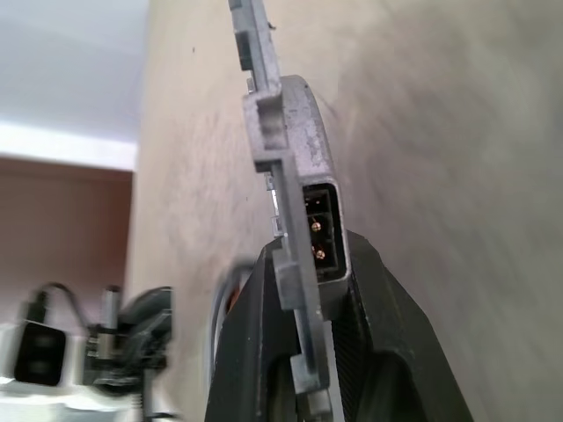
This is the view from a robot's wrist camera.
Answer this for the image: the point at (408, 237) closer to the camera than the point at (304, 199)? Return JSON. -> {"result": false}
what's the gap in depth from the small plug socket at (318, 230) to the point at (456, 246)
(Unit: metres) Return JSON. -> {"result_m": 0.025}
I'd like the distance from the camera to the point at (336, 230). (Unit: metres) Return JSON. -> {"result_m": 0.068}
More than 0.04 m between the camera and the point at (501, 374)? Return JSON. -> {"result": true}
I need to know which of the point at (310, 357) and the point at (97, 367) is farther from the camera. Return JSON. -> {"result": "point at (97, 367)"}
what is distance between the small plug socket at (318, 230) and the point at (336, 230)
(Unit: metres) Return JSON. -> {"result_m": 0.003}
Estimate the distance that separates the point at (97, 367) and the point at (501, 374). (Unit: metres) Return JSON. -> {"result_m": 0.253}
